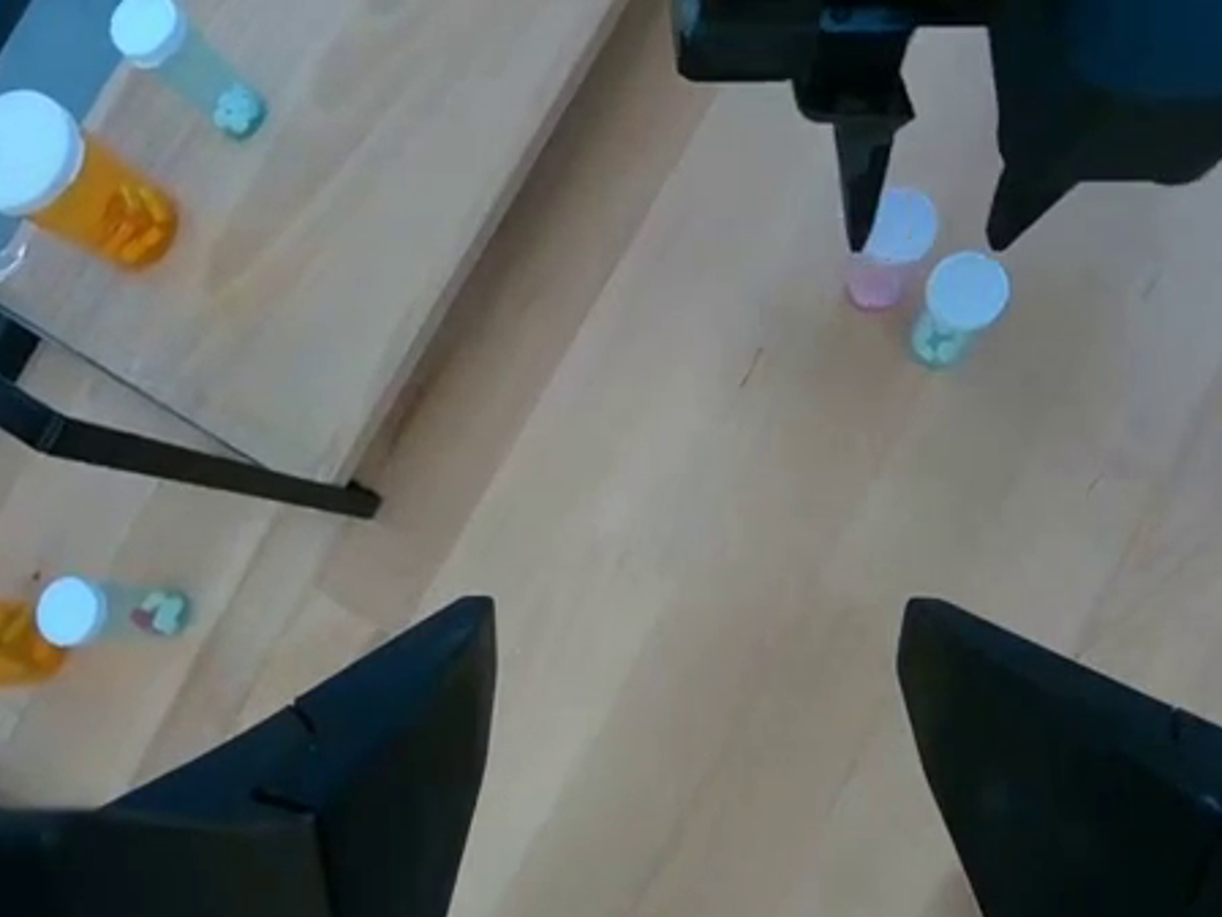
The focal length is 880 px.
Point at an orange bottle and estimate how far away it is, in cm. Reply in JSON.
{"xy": [42, 172], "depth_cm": 31.3}
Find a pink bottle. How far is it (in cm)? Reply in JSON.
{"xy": [907, 221], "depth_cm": 30.5}
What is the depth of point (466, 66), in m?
0.363
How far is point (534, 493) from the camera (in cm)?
38.0
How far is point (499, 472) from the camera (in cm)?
38.4
